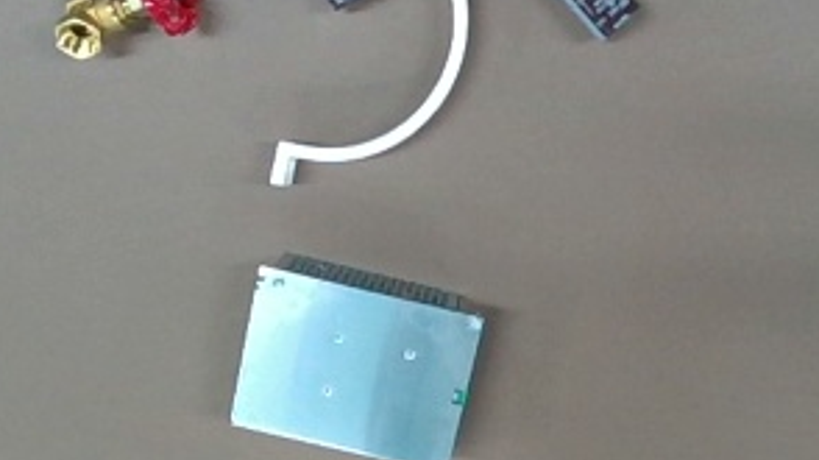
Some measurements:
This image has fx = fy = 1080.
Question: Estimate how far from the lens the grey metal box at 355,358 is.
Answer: 61.7 centimetres

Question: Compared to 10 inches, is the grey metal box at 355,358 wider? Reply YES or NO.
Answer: NO

